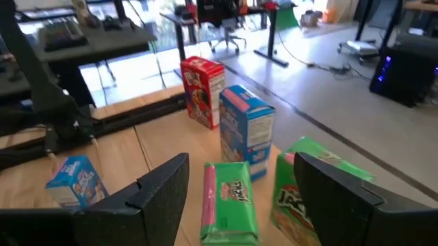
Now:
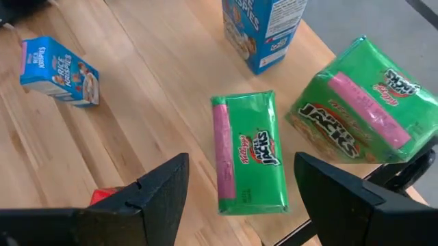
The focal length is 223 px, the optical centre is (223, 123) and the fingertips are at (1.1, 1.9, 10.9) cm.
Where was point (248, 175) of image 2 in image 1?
[226, 207]
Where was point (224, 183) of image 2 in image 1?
[207, 213]
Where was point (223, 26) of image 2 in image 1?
[220, 151]
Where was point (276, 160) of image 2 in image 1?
[248, 200]
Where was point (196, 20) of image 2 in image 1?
[201, 149]
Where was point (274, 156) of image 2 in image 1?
[246, 196]
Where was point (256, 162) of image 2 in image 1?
[233, 199]
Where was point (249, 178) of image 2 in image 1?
[226, 209]
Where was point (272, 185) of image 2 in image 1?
[244, 216]
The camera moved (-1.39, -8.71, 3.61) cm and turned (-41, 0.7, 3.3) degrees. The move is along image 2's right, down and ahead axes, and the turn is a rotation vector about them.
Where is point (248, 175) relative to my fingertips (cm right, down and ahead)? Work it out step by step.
Match in image 1: (226, 207)
Lens distortion: small
Corrected for the turn = (226, 207) rotated by (41, -0.7, -3.3) degrees = (223, 40)
Shift in y = 40 - 175 = -135 px
Pixels from centre = 40 - 123 = -83 px
Depth = (focal length · move down - pixels from centre · move ahead) / shift = (223 · (-8.71) - (-83) · 3.61) / (-135) = (-1942.33 - (-299.63)) / (-135) = -1642.7 / (-135) = 12.2 cm
Right of the camera = (x - centre x) · depth / focal length = (248 - 223) · 12.2 / 223 = 1.4 cm
Down from the camera = (y - centre y) · depth / focal length = (175 - 123) · 12.2 / 223 = 2.8 cm
From the fingertips = (right, down, depth) - fingertips = (1.4, 2.8, 12.2) - (1.1, 1.9, 10.9) = (0.3, 0.9, 1.3) cm
Between the fingers? maybe
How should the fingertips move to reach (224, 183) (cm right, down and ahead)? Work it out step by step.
Match in image 1: (207, 213)
Lens distortion: small
Corrected for the turn = (207, 213) rotated by (41, -0.7, -3.3) degrees = (205, 47)
Shift in y = 47 - 183 = -136 px
Pixels from centre = 47 - 123 = -76 px
Depth = (focal length · move down - pixels from centre · move ahead) / shift = (223 · (-8.71) - (-76) · 3.61) / (-136) = (-1942.33 - (-274.36)) / (-136) = -1667.97 / (-136) = 12.3 cm
Right of the camera = (x - centre x) · depth / focal length = (224 - 223) · 12.3 / 223 = 0.1 cm
Down from the camera = (y - centre y) · depth / focal length = (183 - 123) · 12.3 / 223 = 3.3 cm
From the fingertips = (right, down, depth) - fingertips = (0.1, 3.3, 12.3) - (1.1, 1.9, 10.9) = (-1.0, 1.4, 1.4) cm
Between the fingers? no
